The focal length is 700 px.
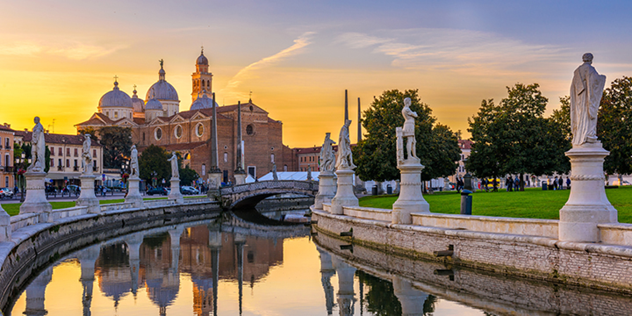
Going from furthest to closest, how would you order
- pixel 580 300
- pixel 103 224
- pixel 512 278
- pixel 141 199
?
1. pixel 141 199
2. pixel 103 224
3. pixel 512 278
4. pixel 580 300

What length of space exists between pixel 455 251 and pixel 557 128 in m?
32.0

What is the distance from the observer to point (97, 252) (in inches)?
943

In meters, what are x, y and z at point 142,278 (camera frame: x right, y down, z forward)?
(-4.65, 3.23, 18.64)

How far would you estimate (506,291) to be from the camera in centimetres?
1421

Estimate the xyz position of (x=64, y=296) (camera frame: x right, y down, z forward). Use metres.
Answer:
(-5.50, 3.04, 15.24)

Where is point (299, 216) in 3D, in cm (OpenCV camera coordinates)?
(-118, 407, 4866)

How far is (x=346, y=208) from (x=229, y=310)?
45.3ft

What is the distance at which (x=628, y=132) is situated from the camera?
41.2m

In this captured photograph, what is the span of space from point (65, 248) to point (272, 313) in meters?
13.0

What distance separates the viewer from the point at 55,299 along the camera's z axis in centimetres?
1478

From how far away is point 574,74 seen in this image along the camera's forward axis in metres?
13.9

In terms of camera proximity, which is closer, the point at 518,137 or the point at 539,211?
the point at 539,211

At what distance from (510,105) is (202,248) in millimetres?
26675

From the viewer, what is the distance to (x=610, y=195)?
29.4m

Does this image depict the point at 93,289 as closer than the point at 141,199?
Yes

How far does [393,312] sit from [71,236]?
17.3m

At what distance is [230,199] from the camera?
56.4 meters

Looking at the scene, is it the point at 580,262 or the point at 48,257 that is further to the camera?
the point at 48,257

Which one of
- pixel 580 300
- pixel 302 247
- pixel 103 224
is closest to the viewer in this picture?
pixel 580 300

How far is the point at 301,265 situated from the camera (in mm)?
21047

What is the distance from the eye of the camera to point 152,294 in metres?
16.0

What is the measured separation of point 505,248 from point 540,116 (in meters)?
32.7
